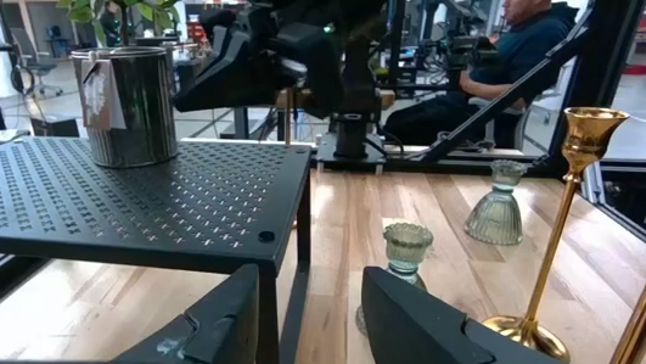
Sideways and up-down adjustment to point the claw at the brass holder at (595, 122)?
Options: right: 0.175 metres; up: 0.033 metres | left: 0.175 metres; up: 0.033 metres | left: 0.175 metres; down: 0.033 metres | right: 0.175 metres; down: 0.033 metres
right: 0.175 metres; up: 0.033 metres
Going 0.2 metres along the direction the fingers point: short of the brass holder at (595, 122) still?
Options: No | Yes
No
